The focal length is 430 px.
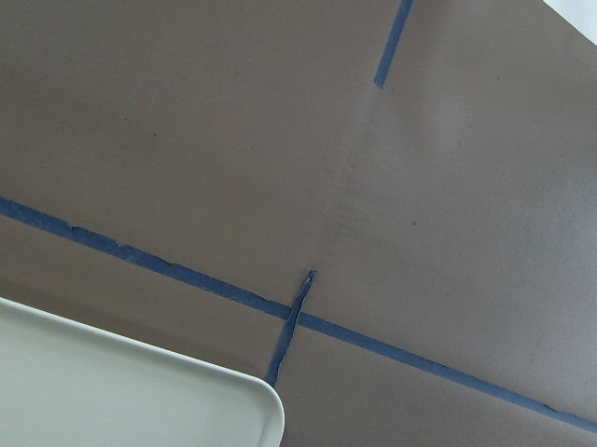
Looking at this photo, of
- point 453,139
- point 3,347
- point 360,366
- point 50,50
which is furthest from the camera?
point 453,139

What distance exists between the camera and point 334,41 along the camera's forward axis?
357mm

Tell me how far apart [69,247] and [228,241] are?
102 mm

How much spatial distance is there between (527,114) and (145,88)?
36.6 centimetres

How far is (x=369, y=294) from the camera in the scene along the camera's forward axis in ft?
1.17

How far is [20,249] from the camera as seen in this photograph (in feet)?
0.86

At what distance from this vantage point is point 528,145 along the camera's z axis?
43.7cm

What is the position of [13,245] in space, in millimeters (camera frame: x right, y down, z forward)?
(-173, 12, 262)

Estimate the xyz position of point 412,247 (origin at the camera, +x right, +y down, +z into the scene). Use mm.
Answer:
(98, 18, 376)

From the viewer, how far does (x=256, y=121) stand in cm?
32.7

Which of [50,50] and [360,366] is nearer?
[50,50]

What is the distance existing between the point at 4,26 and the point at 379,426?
390mm

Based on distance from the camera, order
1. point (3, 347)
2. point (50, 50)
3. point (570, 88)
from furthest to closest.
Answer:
point (570, 88), point (50, 50), point (3, 347)

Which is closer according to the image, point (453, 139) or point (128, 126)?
point (128, 126)

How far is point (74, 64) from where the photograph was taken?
0.28m

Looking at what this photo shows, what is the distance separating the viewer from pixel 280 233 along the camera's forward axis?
329 millimetres

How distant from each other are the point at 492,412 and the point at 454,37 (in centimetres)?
35.1

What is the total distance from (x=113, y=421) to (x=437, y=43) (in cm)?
40.2

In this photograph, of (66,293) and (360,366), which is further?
(360,366)

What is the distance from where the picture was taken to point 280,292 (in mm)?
326

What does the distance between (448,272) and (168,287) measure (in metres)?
0.24

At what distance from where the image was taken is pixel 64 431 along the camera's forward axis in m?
0.27

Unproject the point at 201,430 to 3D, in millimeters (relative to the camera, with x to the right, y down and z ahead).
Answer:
(-66, 140, 296)
